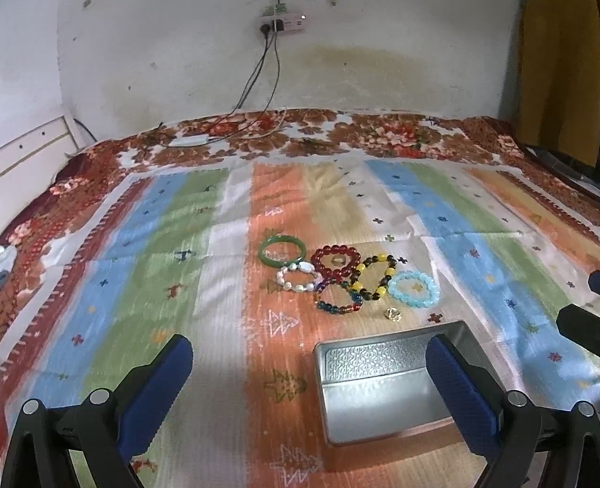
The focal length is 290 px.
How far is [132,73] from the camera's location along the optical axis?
2.864 ft

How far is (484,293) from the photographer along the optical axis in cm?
35.2

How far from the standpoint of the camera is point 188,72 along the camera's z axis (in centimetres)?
92.3

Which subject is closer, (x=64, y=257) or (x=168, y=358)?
(x=168, y=358)

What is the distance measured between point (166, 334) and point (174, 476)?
16.9 cm

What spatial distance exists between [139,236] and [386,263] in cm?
43.9

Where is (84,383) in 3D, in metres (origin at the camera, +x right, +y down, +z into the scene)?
(-0.244, 0.151, 0.226)

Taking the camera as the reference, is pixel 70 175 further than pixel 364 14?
No

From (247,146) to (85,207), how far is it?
537 mm

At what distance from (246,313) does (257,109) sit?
956 mm

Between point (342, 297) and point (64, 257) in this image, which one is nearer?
point (342, 297)

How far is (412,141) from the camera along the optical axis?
3.122 feet

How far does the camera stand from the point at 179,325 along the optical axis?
1.031ft

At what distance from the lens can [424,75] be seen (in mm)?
1008

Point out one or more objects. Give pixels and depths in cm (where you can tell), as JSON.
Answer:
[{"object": "white stone bracelet", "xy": [299, 277]}, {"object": "dark red bead bracelet", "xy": [335, 260]}, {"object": "striped bedspread", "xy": [154, 249], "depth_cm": 44.7}, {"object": "open metal tin", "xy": [379, 388], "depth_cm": 24.5}, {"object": "pale blue bead bracelet", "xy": [413, 288]}, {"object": "green bangle", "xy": [282, 250]}]

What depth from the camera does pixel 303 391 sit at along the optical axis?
249mm

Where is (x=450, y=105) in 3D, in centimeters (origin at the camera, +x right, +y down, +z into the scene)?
(68.6, -65.0, 108.6)

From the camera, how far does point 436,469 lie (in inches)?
6.49
